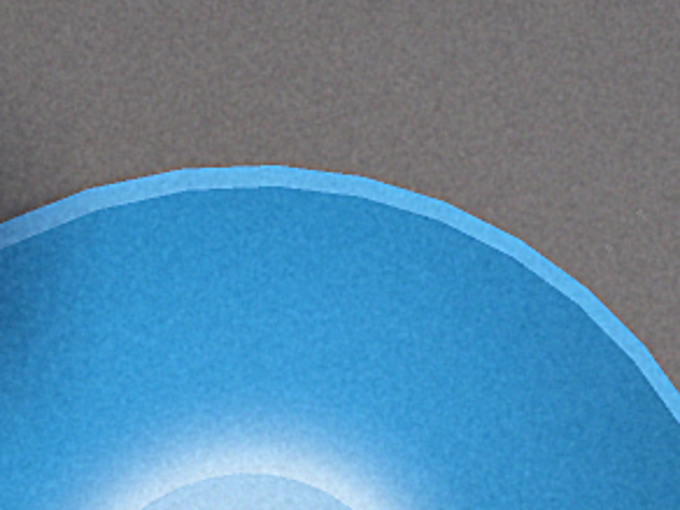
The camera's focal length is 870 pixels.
true distance the point at column 522, row 397 to the bowl at column 238, row 455 = 0.05m.
the bowl at column 238, row 455 camera depth = 0.15m.
the point at column 674, row 280 to the point at column 231, row 338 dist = 0.10m.
closer one (the point at column 564, row 175, the point at column 231, row 338) = The point at column 231, row 338.
the point at column 522, row 397 depth value = 0.14m.
depth to the point at column 674, row 280 = 0.19m.
